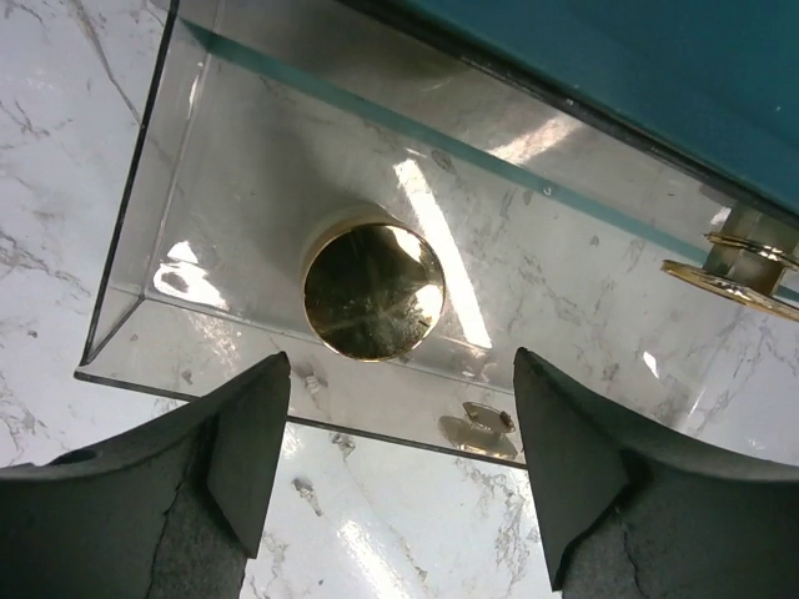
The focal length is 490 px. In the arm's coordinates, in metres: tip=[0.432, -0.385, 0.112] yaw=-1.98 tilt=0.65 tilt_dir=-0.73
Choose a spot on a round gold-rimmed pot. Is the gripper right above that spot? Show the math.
Round gold-rimmed pot: pixel (372, 291)
Spot straight below the gripper: (376, 322)
Gap right in the picture ≈ -0.001 m
Gap up in the picture ≈ 0.013 m
Picture right, in the arm's axes = (cos(yaw), sin(yaw)) = (cos(-1.98), sin(-1.98)) = (-0.398, -0.917)
Picture up, in the arm's axes = (-sin(yaw), cos(yaw)) = (0.917, -0.398)
Move = gap right * picture right + gap up * picture up = -0.001 * (-0.398, -0.917) + 0.013 * (0.917, -0.398) = (0.012, -0.004) m
Target = tip + move = (0.432, -0.385) + (0.012, -0.004) = (0.444, -0.389) m
Distance to move = sqrt(0.012^2 + (-0.004)^2) = 0.013 m
Lined up (within 0.02 m)? 0.013 < 0.02, so yes
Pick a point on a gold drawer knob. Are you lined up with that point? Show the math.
Gold drawer knob: pixel (737, 262)
Spot straight below the gripper: (376, 322)
Gap right in the picture ≈ 0.085 m
Gap up in the picture ≈ 0.033 m
Picture right, in the arm's axes = (cos(yaw), sin(yaw)) = (cos(-1.98), sin(-1.98)) = (-0.398, -0.917)
Picture up, in the arm's axes = (-sin(yaw), cos(yaw)) = (0.917, -0.398)
Move = gap right * picture right + gap up * picture up = 0.085 * (-0.398, -0.917) + 0.033 * (0.917, -0.398) = (-0.004, -0.091) m
Target = tip + move = (0.432, -0.385) + (-0.004, -0.091) = (0.428, -0.476) m
Distance to move = sqrt((-0.004)^2 + (-0.091)^2) = 0.091 m
Lined up (within 0.02 m)? 0.091 >= 0.02, so no
